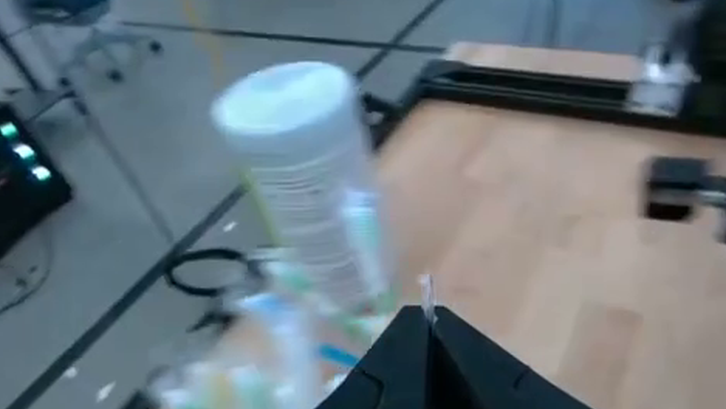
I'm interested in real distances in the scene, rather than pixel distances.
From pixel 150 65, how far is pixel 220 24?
0.671 m

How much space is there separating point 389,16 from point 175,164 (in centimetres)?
174.1

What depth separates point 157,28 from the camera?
3969 millimetres

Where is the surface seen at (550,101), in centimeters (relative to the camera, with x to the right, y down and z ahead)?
(24.6, -13.4, 66.0)

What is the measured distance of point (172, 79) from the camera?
3191mm

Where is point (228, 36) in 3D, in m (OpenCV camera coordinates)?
(-0.935, -1.164, 3.586)

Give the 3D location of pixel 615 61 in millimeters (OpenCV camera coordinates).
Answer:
(365, -207, 726)

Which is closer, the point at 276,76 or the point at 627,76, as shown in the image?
the point at 276,76

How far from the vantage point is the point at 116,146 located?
2.642 meters

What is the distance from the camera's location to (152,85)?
315.5cm

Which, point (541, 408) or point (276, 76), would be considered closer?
point (541, 408)

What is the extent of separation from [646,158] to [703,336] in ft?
0.787

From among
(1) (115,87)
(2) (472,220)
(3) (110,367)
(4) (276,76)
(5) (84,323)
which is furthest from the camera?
(1) (115,87)

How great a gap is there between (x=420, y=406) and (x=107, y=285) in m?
2.042

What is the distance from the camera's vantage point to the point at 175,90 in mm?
3043

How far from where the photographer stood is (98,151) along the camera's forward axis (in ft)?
8.686

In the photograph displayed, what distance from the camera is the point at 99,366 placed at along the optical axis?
1.581 m

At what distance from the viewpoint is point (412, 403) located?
0.063 meters

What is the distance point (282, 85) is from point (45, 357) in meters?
1.704

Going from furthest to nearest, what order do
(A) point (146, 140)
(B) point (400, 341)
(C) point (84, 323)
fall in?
(A) point (146, 140) > (C) point (84, 323) > (B) point (400, 341)

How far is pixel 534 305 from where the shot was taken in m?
0.447

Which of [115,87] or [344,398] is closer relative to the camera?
[344,398]

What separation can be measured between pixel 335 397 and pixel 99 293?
2.021 m
